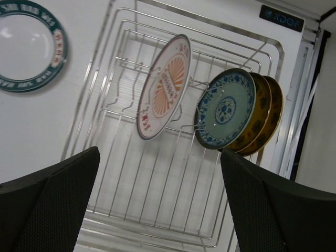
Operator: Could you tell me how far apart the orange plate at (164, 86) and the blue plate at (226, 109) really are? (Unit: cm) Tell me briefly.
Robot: Around 12.0 centimetres, point to point.
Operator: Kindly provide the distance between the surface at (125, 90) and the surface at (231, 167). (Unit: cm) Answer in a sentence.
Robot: That's roughly 34.8 centimetres.
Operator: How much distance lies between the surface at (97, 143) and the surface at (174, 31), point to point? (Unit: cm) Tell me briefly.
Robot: Looks like 28.9 centimetres.
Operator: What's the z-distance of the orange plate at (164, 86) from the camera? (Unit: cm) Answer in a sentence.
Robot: The camera is 35.3 centimetres from the orange plate at (164, 86).
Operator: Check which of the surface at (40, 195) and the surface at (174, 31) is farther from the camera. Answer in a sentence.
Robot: My answer is the surface at (174, 31).
